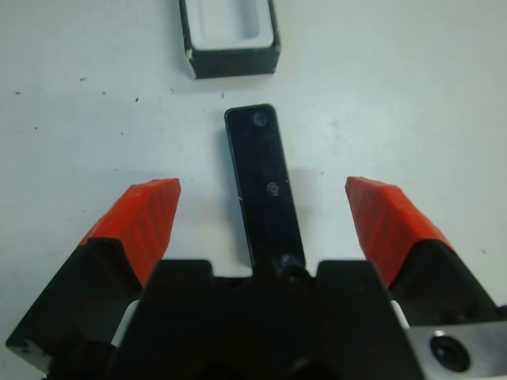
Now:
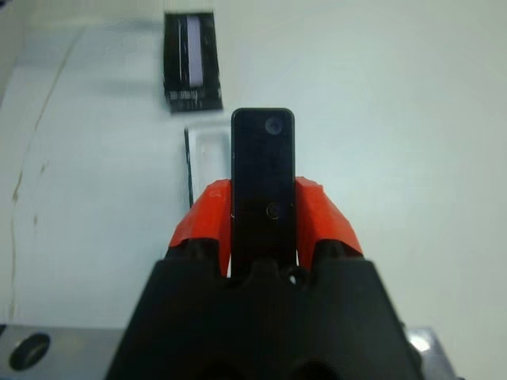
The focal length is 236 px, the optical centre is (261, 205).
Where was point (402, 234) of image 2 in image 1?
[477, 89]
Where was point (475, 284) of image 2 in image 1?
out of view
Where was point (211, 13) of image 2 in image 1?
out of view
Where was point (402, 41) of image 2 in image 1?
out of view
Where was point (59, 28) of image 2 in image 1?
out of view
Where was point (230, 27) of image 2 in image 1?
out of view
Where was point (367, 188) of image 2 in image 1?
[439, 22]
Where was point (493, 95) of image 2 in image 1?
out of view
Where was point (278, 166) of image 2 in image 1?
moved
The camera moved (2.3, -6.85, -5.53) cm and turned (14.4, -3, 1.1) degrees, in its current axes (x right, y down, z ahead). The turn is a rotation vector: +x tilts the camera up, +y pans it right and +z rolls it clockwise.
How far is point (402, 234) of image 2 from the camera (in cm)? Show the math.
In image 1: (477, 89)
Lens distortion: too large to triangulate
Depth ≈ 21.9 cm
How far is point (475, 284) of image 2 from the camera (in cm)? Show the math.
In image 1: out of view, so can't triangulate
Depth ≈ 21.0 cm
